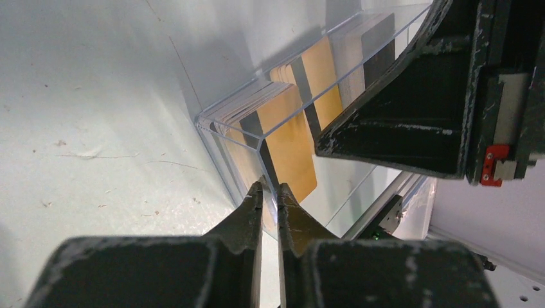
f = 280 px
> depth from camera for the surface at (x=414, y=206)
Approx. 21.2 inches
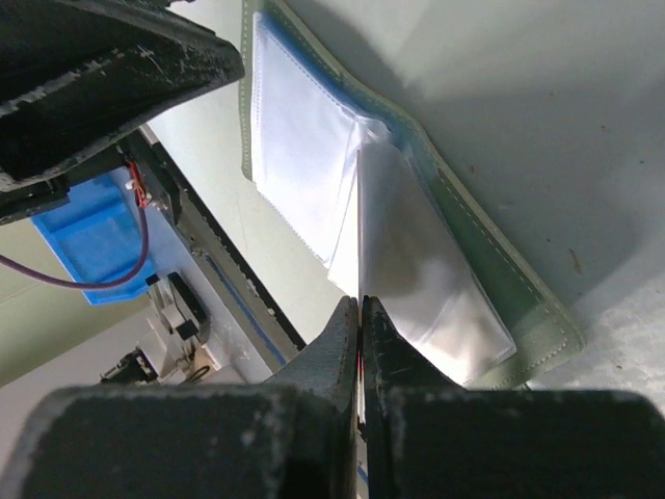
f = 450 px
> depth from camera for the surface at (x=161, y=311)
Approx. 36.7 inches
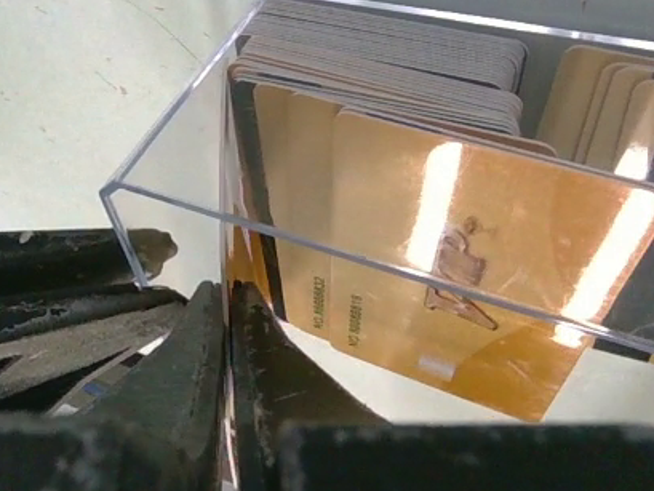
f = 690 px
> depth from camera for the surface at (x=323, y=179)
Approx. 5.1 inches
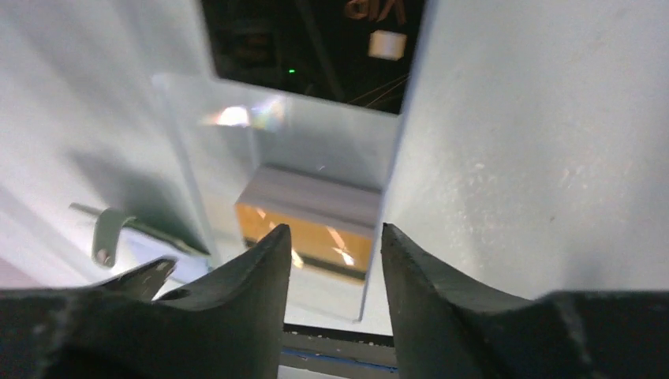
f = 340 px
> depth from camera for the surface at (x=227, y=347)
Approx. 2.7 inches
